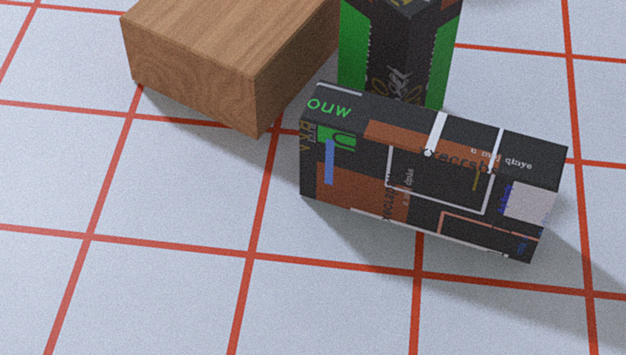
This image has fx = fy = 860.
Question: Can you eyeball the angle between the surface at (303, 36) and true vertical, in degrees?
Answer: 0

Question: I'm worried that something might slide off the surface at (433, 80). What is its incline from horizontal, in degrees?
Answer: 90

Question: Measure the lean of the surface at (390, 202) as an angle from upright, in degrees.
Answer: 0

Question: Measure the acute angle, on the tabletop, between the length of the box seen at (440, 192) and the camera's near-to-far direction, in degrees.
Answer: 71

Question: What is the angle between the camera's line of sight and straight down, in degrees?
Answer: 38

